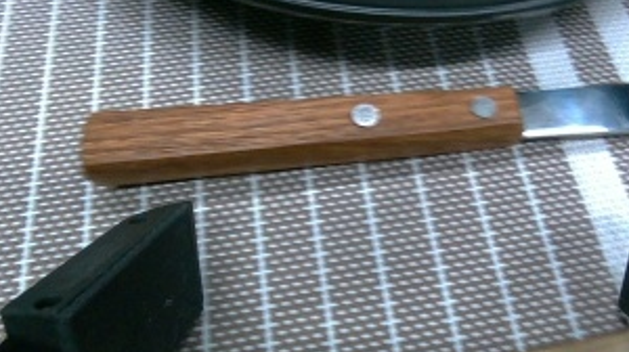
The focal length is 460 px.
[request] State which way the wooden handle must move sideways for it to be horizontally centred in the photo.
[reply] Right
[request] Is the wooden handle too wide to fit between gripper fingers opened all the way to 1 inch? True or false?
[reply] False
